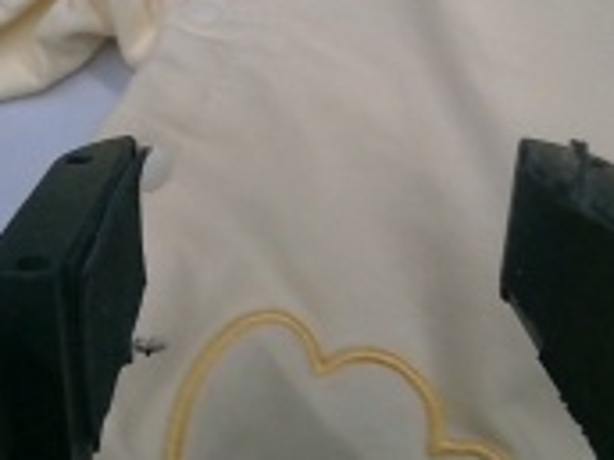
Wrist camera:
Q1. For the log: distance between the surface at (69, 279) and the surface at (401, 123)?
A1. 12.8 centimeters

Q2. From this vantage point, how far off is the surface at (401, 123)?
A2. 19.1 centimeters

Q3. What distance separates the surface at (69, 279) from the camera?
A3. 7.5 centimeters

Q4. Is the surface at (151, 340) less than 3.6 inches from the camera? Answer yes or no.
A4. no

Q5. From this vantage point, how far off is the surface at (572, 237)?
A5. 9.0 centimeters

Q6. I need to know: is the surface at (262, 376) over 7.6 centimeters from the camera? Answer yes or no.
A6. yes

